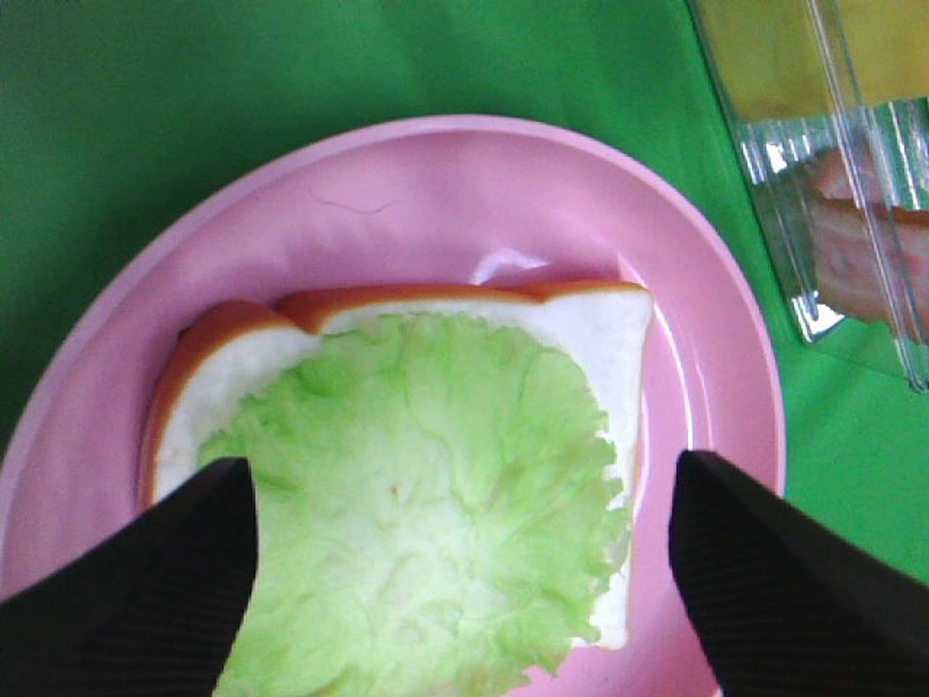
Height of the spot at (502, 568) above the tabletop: 2.8 cm
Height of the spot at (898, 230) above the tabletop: 5.0 cm
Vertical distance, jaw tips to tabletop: 7.6 cm
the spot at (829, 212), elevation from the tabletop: 2.5 cm
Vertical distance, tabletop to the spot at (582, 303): 2.5 cm
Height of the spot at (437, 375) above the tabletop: 2.7 cm
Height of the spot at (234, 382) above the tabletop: 2.4 cm
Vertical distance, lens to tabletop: 18.0 cm
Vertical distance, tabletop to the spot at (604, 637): 2.3 cm
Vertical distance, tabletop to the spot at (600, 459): 3.1 cm
